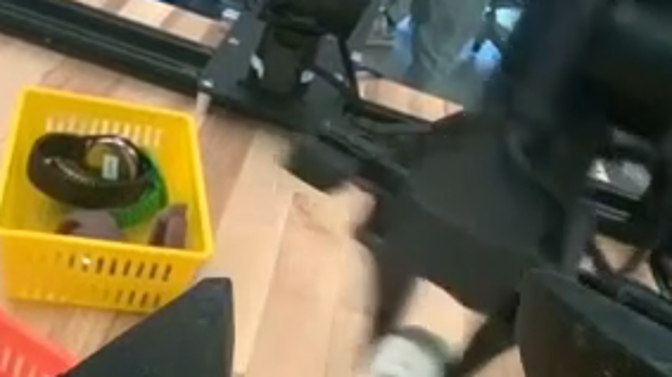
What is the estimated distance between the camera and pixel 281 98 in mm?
669

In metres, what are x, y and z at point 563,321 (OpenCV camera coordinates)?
(0.027, 0.016, 0.092)

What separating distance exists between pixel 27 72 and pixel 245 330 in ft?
1.03

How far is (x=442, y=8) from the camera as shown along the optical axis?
229.3 centimetres

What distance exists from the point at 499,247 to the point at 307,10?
1.285 feet

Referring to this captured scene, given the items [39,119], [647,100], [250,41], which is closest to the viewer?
[647,100]

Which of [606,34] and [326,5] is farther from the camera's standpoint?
[326,5]

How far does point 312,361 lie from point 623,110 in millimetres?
257

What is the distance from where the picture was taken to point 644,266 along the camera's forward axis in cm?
68.3

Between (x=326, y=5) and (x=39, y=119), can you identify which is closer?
(x=39, y=119)

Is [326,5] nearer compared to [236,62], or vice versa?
[326,5]

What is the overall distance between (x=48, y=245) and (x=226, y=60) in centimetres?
33.9

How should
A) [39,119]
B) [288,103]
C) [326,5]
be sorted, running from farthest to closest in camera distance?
[288,103] → [326,5] → [39,119]

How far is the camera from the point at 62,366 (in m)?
0.32

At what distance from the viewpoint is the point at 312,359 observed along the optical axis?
0.45 metres

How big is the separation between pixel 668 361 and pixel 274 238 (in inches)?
18.36

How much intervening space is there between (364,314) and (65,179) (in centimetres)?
20.5

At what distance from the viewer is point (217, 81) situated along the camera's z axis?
65.8 centimetres

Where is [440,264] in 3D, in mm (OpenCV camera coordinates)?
(37, 27, 278)

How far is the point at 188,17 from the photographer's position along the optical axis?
802mm

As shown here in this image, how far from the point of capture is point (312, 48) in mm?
652

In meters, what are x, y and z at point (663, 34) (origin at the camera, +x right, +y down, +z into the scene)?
(0.101, -0.048, 0.238)

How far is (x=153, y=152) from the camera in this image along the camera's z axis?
1.706ft
